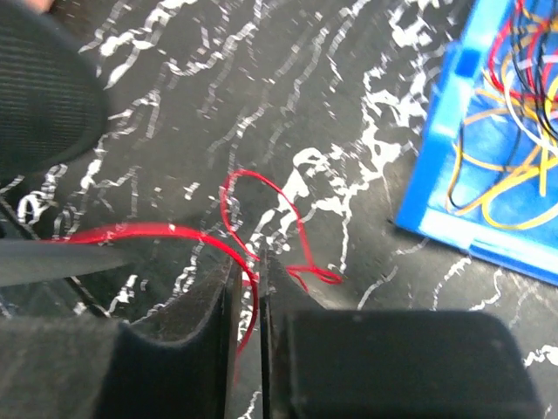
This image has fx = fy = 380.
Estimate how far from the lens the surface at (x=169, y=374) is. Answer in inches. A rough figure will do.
about 2 inches

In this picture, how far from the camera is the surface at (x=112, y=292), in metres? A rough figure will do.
about 0.32 metres

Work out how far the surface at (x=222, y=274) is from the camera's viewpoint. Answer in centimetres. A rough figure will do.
about 12 centimetres

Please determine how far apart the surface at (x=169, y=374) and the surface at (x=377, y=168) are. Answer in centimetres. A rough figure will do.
about 23 centimetres

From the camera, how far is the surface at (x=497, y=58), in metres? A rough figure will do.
about 0.24 metres

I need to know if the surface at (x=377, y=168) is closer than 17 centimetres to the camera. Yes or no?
no

